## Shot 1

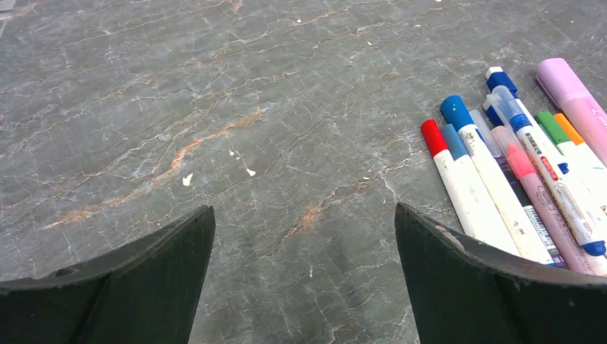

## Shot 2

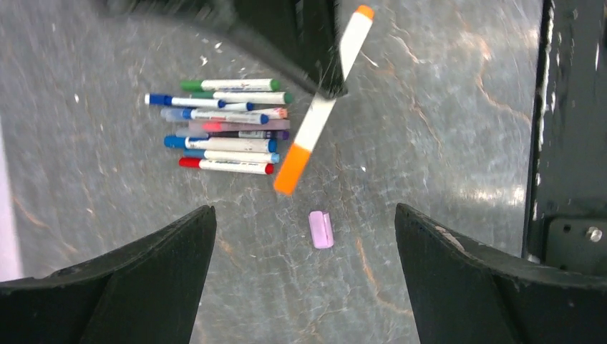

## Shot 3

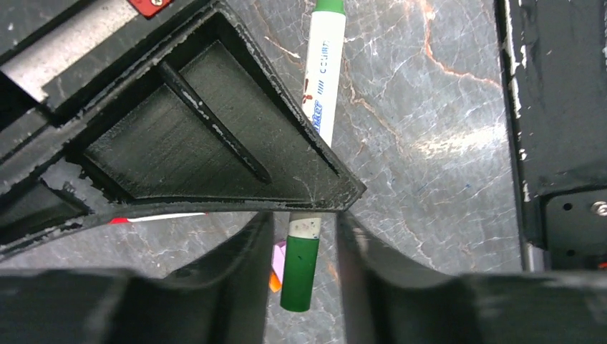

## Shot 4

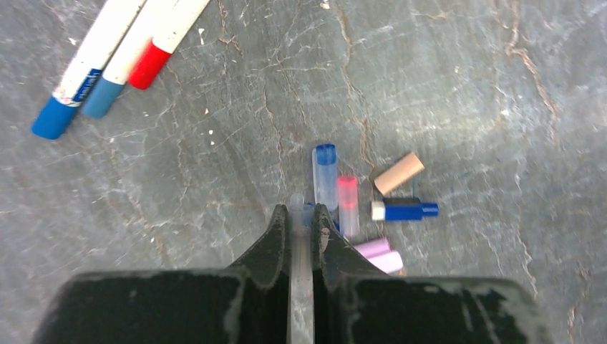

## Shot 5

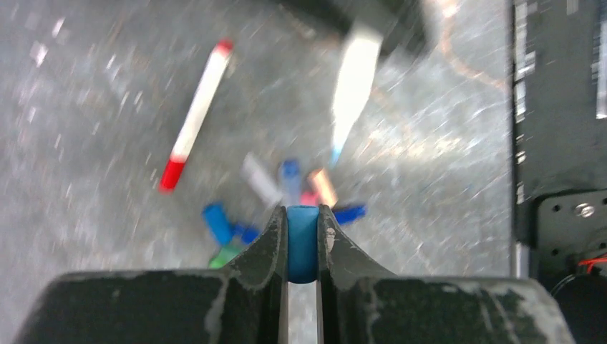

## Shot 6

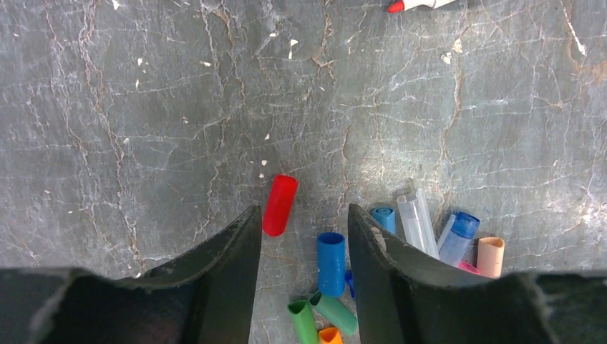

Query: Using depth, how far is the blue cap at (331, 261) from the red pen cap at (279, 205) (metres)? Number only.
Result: 0.040
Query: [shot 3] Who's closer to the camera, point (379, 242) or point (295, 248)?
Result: point (379, 242)
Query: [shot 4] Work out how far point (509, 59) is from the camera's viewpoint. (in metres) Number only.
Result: 0.170
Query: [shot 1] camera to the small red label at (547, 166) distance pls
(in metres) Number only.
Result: 0.205
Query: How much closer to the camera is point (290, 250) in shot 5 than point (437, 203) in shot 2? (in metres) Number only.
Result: 0.234
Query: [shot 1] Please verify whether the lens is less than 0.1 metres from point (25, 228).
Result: no
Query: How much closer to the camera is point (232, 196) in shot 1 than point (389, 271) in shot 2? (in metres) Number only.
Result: 0.124
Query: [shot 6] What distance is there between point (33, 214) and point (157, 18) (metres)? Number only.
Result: 0.128
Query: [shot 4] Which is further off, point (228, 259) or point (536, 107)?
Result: point (228, 259)
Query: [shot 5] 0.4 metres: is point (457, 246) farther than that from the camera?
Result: no
